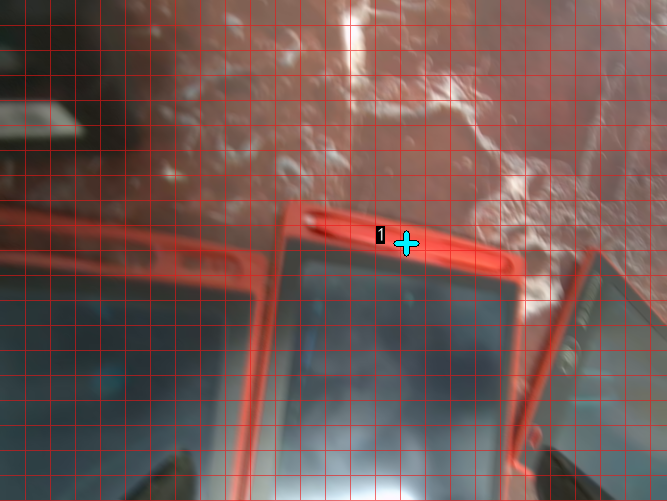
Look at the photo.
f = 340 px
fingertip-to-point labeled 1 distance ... 103 mm
